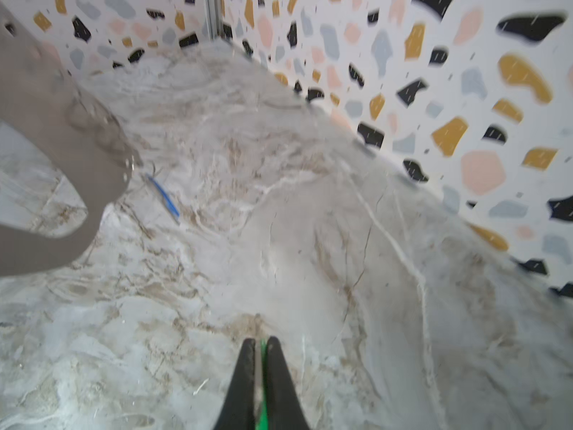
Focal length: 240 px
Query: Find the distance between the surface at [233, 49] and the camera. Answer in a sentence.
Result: The surface at [233, 49] sits 60.6 centimetres from the camera.
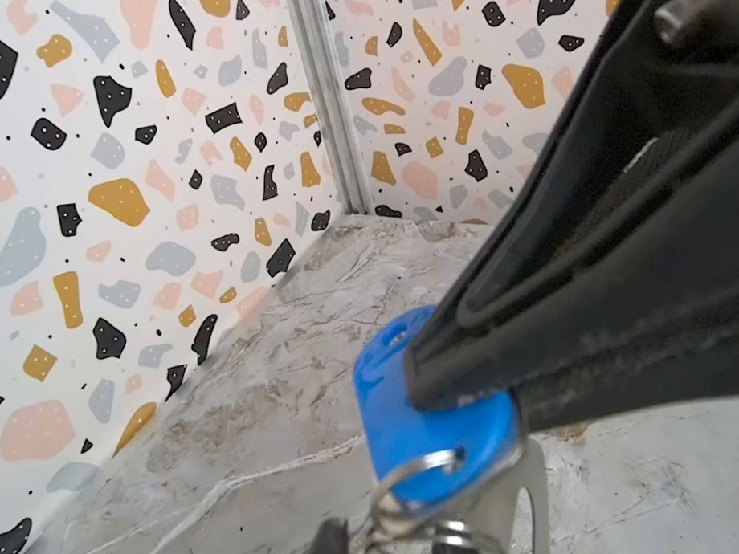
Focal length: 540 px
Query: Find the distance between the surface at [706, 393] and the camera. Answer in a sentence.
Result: The surface at [706, 393] sits 6.7 centimetres from the camera.
